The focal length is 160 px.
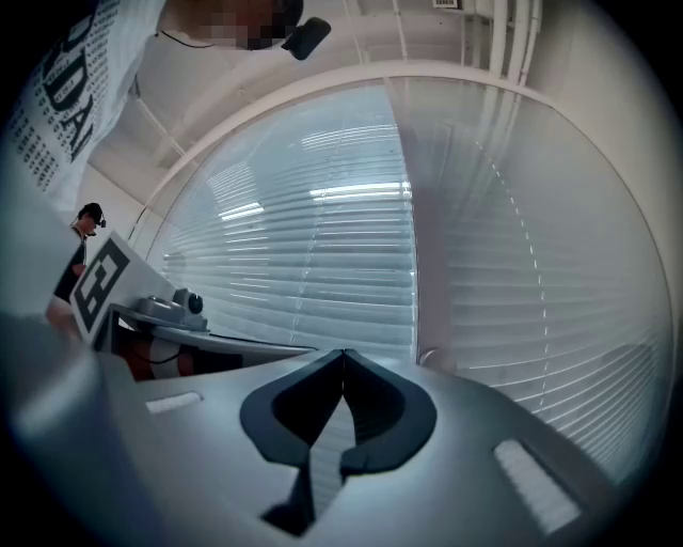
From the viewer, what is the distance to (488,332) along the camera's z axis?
125mm
